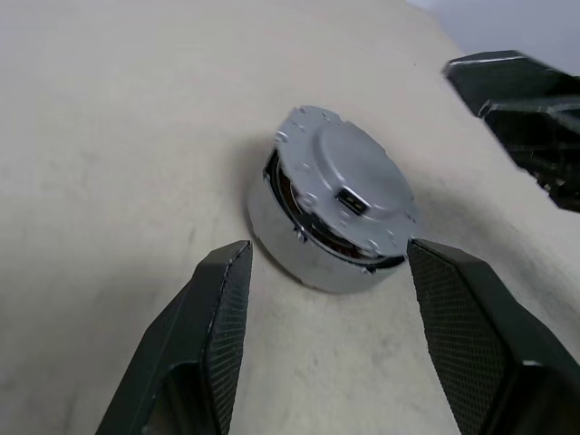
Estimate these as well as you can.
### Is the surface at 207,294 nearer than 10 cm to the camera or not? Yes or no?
Yes.

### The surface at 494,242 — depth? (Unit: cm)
26.9 cm.

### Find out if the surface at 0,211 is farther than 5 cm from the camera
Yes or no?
Yes.

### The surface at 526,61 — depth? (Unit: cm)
13.4 cm.

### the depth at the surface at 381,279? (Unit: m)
0.164 m.

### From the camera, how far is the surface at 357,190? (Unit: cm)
15.2 cm.

